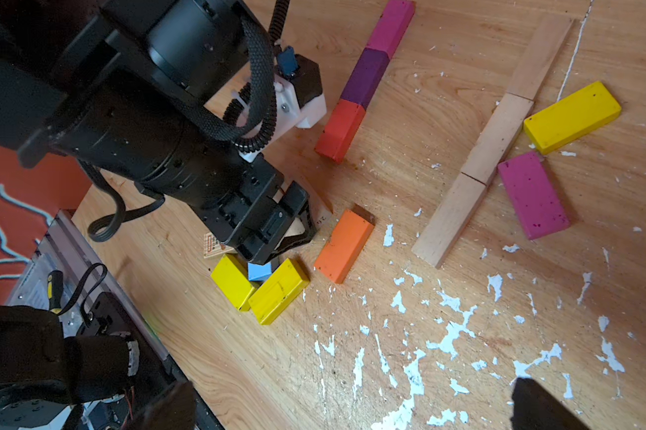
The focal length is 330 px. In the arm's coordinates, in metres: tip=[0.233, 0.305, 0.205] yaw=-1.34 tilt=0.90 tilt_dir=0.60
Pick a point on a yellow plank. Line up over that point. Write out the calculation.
Yellow plank: at (572, 117)
Going straight down, the gripper lands at: (457, 364)
Error right in the picture ≈ 0.107 m
Error up in the picture ≈ 0.169 m
Picture right, in the arm's axes = (cos(yaw), sin(yaw)) = (cos(-1.34), sin(-1.34)) = (0.229, -0.973)
Picture up, in the arm's axes = (-sin(yaw), cos(yaw)) = (0.973, 0.229)
Move = error right * picture right + error up * picture up = 0.107 * (0.229, -0.973) + 0.169 * (0.973, 0.229) = (0.189, -0.065) m
Target = tip + move = (0.233, 0.305) + (0.189, -0.065) = (0.422, 0.240) m
Distance to move = sqrt(0.189^2 + (-0.065)^2) = 0.200 m
Lined up before the move (within 0.02 m)? 0.200 >= 0.02, so no
